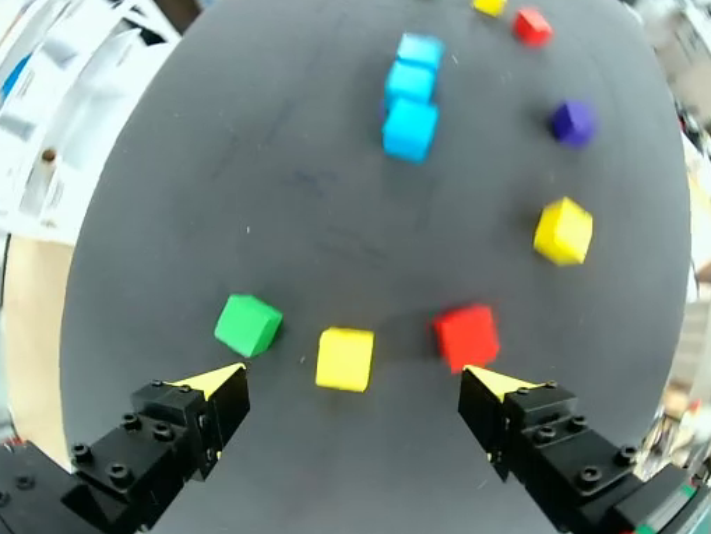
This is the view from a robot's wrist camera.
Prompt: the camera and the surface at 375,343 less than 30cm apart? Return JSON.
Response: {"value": true}

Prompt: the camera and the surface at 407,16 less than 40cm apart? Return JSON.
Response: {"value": true}

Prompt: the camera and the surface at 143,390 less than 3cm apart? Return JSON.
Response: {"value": false}

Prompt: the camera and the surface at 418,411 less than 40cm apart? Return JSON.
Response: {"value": true}

